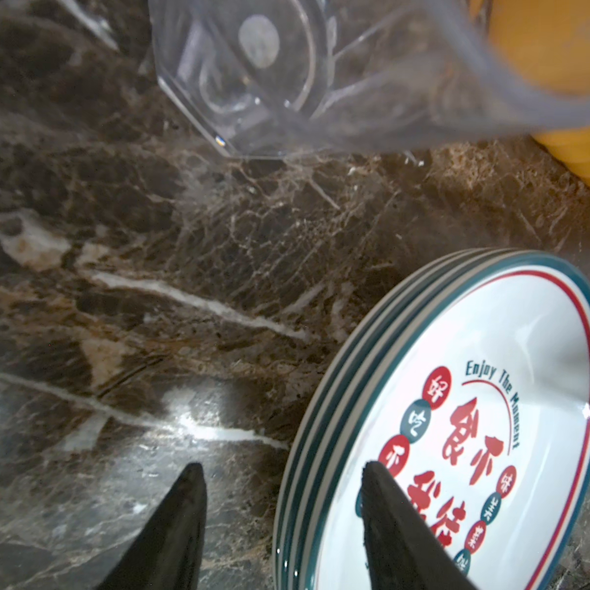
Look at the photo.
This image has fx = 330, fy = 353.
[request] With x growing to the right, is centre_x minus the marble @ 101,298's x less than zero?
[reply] No
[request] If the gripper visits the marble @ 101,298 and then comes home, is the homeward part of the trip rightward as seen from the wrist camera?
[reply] Yes
